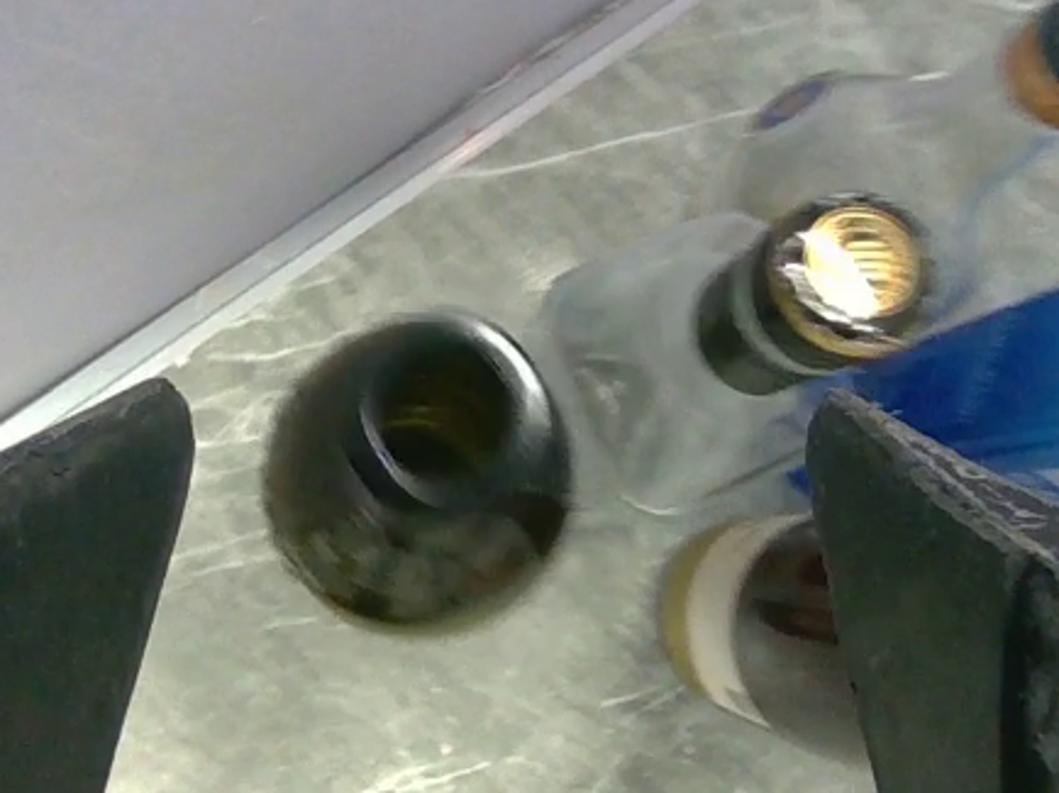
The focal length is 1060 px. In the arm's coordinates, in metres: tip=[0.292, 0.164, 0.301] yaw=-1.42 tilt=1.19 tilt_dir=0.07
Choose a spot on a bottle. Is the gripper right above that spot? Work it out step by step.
Bottle: pixel (738, 308)
Going straight down, the gripper lands at: (387, 531)
Offset right in the image ≈ 0.048 m
Offset up in the image ≈ 0.024 m
Image right, in the arm's axes = (cos(yaw), sin(yaw)) = (cos(-1.42), sin(-1.42)) = (0.150, -0.989)
Image up, in the arm's axes = (-sin(yaw), cos(yaw)) = (0.989, 0.150)
Move = offset right × image right + offset up × image up = 0.048 × (0.150, -0.989) + 0.024 × (0.989, 0.150) = (0.031, -0.044) m
Goal = tip + move = (0.292, 0.164) + (0.031, -0.044) = (0.323, 0.120) m
Length of the move = √(0.031² + (-0.044)²) = 0.054 m
Lined up (within 0.02 m)? 0.054 ≥ 0.02, so no
